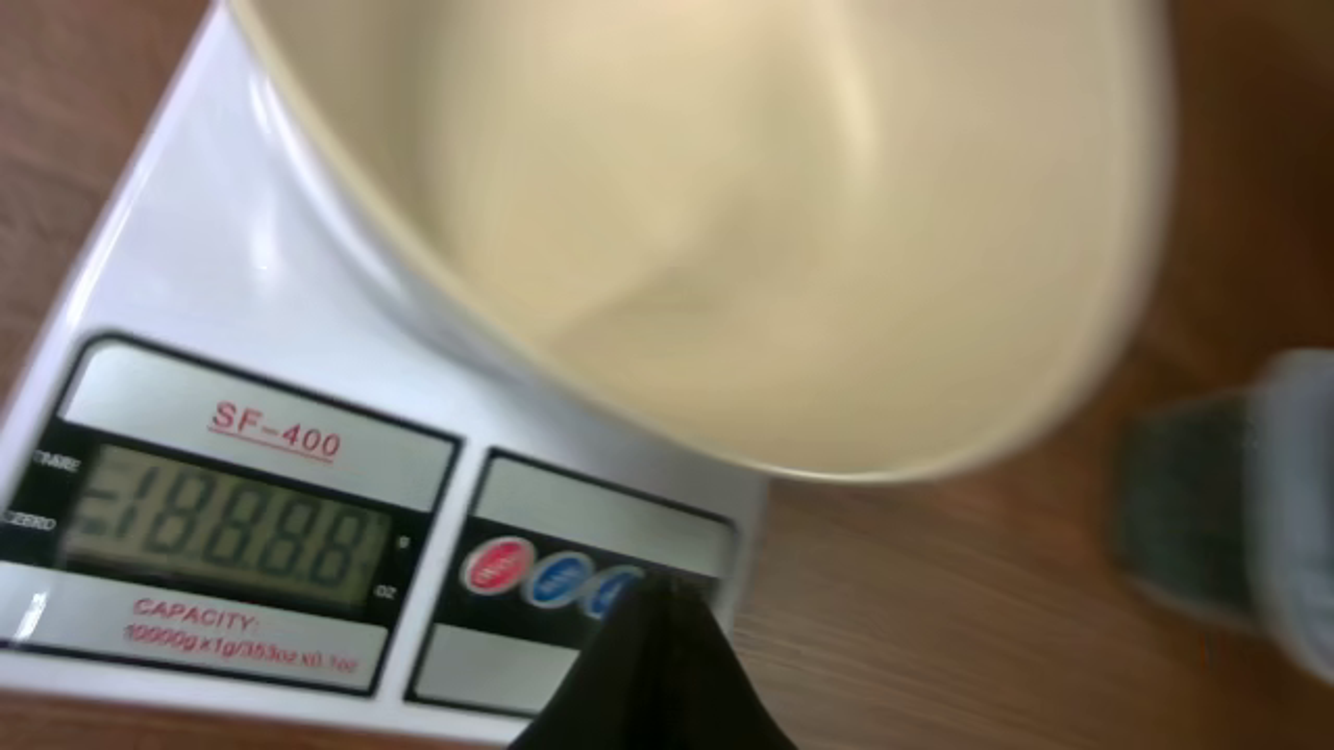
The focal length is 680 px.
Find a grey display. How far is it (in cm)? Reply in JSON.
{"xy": [219, 540], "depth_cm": 12.5}
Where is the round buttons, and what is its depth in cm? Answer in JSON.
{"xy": [547, 578], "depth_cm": 15.2}
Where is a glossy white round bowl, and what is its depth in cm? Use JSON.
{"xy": [793, 209], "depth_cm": 16.6}
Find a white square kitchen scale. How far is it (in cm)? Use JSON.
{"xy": [232, 273], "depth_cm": 12.7}
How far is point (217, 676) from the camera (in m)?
0.124
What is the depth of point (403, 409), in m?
0.139
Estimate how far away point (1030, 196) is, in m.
0.142
